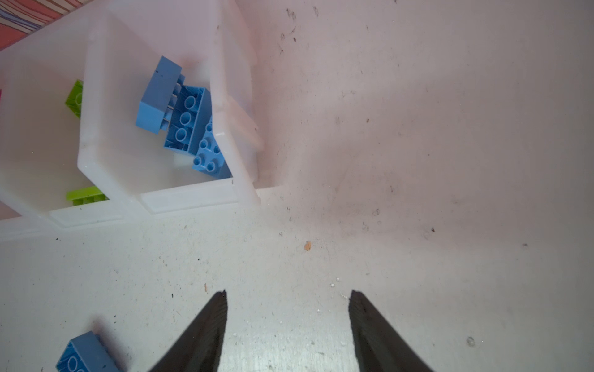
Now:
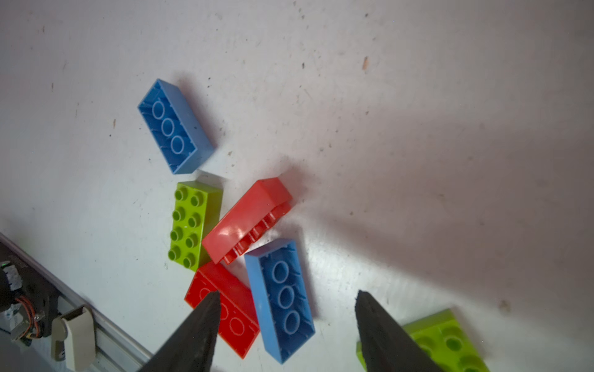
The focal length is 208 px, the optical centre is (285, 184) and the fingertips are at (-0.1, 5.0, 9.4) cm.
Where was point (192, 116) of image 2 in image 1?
[102, 354]
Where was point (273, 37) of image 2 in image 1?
[150, 280]
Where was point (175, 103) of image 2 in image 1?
[85, 354]
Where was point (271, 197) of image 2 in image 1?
out of view
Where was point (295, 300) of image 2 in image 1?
out of view
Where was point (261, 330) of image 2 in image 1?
out of view
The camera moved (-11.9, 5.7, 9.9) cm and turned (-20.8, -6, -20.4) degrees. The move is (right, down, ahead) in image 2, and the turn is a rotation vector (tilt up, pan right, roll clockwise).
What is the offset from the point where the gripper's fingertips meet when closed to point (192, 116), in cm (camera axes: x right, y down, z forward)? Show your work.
Match in image 1: (102, 354)
Lens distortion: small, but non-square pixels can throw off triangulation
Estimated depth ≈ 16.9 cm
Right of the camera ≈ -7.6 cm
Down from the camera ≈ -5.2 cm
Offset = (right, down, depth) - fingertips = (-7.6, -5.2, 16.9) - (-0.1, 5.0, 9.4) = (-7.5, -10.2, 7.5) cm
Between the fingers? no
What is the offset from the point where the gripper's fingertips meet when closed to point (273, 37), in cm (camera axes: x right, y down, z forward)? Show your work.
Match in image 1: (150, 280)
Lens distortion: small, but non-square pixels can throw off triangulation
Estimated depth ≈ 14.9 cm
Right of the camera ≈ -0.9 cm
Down from the camera ≈ -9.9 cm
Offset = (right, down, depth) - fingertips = (-0.9, -9.9, 14.9) - (-0.1, 5.0, 9.4) = (-0.8, -14.9, 5.5) cm
Between the fingers? no
